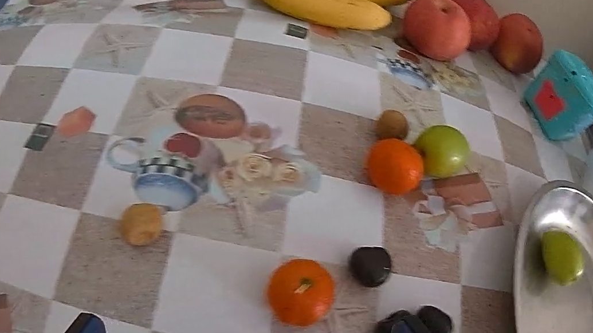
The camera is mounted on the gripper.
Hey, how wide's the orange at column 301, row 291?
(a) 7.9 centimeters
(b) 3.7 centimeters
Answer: b
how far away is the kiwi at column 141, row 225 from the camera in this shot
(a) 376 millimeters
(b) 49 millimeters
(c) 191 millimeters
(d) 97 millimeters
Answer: c
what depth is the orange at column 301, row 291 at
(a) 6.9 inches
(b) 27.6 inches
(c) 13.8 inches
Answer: a
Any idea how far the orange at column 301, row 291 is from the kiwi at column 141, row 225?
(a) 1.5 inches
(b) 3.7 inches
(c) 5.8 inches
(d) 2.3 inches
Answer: b
